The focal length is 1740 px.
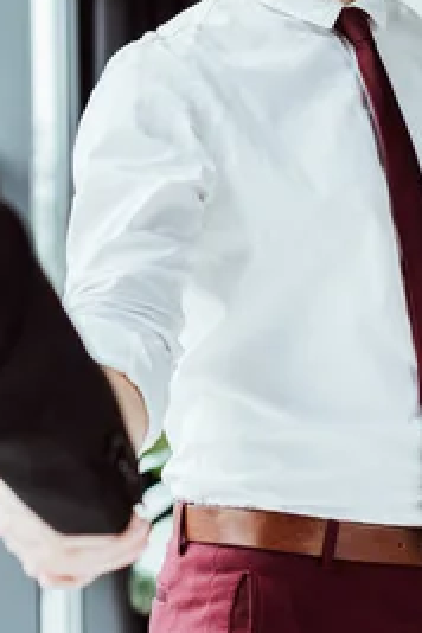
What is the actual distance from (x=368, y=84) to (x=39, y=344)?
105 cm

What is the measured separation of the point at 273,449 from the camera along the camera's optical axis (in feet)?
5.53

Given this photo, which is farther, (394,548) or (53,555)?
(394,548)

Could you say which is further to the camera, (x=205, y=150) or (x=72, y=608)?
(x=72, y=608)

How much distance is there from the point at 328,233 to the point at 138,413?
359 millimetres

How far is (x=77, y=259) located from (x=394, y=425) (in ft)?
1.16

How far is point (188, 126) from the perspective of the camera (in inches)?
67.3

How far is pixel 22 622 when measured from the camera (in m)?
3.10

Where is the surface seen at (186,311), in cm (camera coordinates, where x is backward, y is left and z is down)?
(-174, 2, 0)

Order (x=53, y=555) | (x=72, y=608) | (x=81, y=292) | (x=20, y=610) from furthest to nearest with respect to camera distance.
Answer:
(x=72, y=608) → (x=20, y=610) → (x=81, y=292) → (x=53, y=555)

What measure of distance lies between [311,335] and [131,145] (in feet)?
0.84

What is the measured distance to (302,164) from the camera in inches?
69.0

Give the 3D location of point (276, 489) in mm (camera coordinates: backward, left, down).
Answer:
(-1671, -62, 165)

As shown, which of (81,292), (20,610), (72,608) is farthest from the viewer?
(72,608)

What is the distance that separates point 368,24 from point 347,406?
45 cm

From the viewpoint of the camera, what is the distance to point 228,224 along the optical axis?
1.71m

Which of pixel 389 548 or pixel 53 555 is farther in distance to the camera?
pixel 389 548

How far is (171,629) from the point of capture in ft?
5.47

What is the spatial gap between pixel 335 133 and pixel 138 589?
1.92 metres

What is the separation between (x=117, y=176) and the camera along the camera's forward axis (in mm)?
1647

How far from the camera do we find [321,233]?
1.72 m

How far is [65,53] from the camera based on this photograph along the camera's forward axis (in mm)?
3960

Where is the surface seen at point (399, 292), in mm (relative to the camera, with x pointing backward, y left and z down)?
(-1744, -189, -24)
